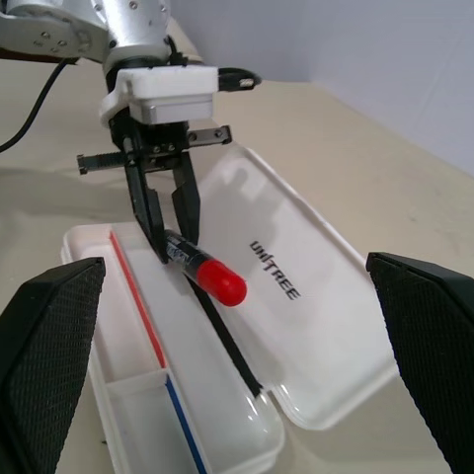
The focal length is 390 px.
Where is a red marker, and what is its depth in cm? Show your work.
Location: (213, 276)
Endpoints: (193, 279), (211, 256)
Apparent size = √((211 − 193)² + (279 − 256)²) = 29 px
Physical size ≈ 1.7 cm
Depth = focal length × physical size ÷ apparent size = 390 × 1.7 ÷ 29 = 22.9 cm
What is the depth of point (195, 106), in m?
0.21
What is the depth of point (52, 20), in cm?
25.3
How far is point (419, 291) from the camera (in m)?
0.08
